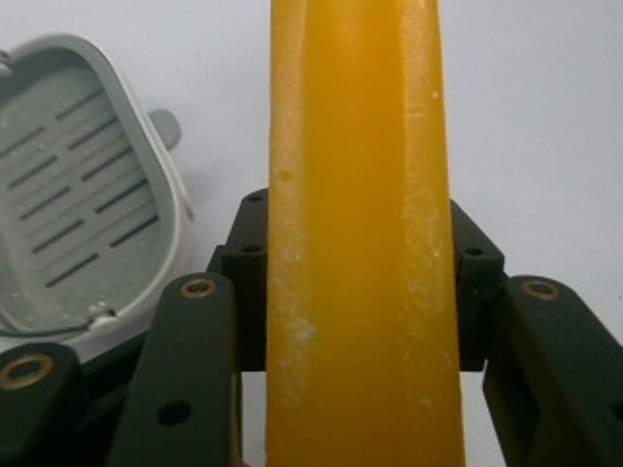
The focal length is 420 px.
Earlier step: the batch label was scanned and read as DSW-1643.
Q: which one is more distant the grey soap dish at (51, 183) or the point at (2, 30)
Answer in a sentence.
A: Comparing the point at (2, 30) and the grey soap dish at (51, 183), the more distant object is the point at (2, 30).
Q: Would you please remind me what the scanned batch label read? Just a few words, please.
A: DSW-1643
Q: How much further from the camera does the point at (586, 197) appear to be than the yellow soap bar at (359, 234)? Answer in a sentence.
A: The range offset of the point at (586, 197) beyond the yellow soap bar at (359, 234) is 149 mm.
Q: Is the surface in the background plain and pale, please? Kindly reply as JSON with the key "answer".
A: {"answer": "yes"}
Q: Please determine whether the point at (102, 442) is closer to the camera than the point at (256, 240).
A: Yes.
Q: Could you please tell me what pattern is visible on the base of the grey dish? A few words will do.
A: Rows of narrow slots
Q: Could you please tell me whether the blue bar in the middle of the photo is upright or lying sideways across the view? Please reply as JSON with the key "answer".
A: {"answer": "The bar in the middle is not blue but yellow-orange, and it runs up and down the view."}
